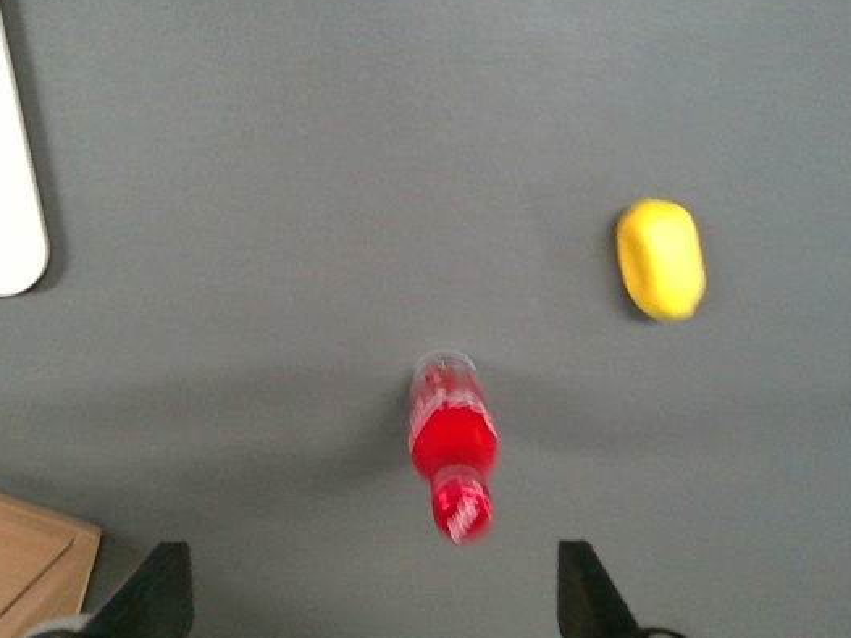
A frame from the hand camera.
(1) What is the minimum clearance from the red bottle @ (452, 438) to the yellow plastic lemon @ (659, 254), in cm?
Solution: ~11.9 centimetres
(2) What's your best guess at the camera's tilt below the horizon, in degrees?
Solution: ~78°
